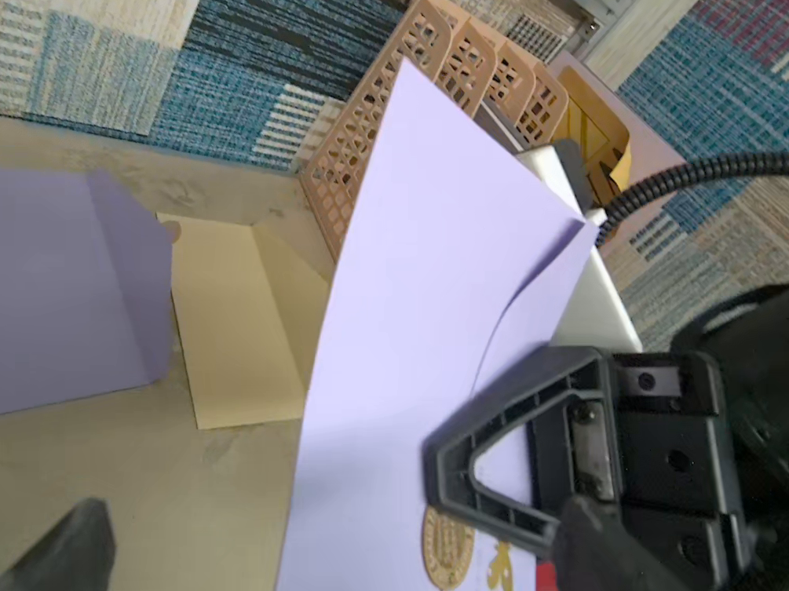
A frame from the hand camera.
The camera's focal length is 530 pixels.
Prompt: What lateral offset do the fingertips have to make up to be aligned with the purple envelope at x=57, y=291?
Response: Left: 22.6 cm.

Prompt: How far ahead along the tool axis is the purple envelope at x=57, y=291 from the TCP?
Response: 29.0 cm.

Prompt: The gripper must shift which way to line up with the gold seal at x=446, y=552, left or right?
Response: Right.

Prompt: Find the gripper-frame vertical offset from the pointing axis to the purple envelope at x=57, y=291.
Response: Down: 14.5 cm.

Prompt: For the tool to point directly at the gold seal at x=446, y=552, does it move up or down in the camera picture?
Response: Down.

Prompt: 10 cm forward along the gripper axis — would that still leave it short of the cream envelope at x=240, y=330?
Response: Yes.

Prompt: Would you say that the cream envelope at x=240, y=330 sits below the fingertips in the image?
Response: No.

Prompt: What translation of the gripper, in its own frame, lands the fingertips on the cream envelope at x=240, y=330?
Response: Left: 9.5 cm; down: 21.8 cm; forward: 33.8 cm.

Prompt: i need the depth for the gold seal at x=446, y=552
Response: 13.6 cm.

